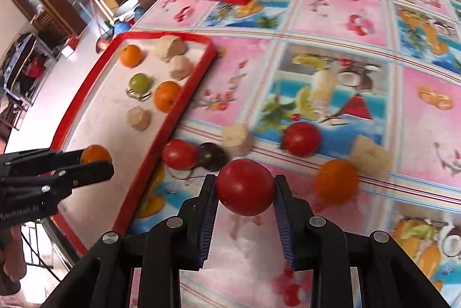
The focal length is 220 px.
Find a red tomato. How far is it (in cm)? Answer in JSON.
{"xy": [245, 184], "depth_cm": 9.9}
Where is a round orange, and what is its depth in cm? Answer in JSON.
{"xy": [131, 56], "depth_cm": 28.0}
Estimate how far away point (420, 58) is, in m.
0.196
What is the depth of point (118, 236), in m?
0.061
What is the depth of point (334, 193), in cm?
14.4
